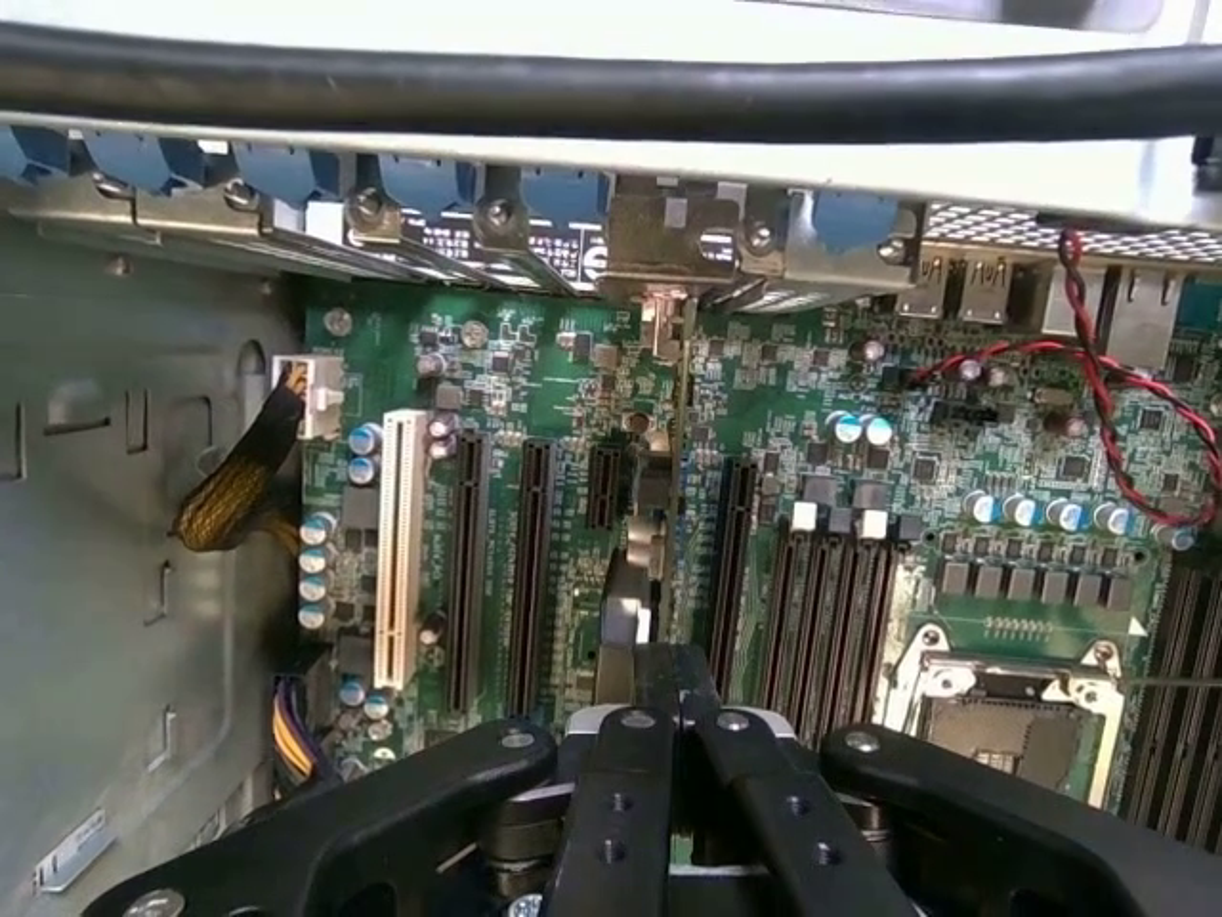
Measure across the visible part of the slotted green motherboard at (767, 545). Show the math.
Real size ≈ 26.3 cm
Opposite edges: (337, 528), (1169, 561)
Size in the image = sqrt((1169 - 337)^2 + (561 - 528)^2) = 833 px
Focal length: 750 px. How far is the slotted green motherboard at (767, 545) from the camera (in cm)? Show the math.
Depth = focal length * real size / size in the image = 750 * 26.3 / 833 = 23.7 cm
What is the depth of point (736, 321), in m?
0.226
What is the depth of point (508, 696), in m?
0.241
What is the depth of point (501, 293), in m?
0.226
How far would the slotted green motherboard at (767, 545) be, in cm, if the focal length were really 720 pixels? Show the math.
Depth = focal length * real size / size in the image = 720 * 26.3 / 833 = 22.7 cm
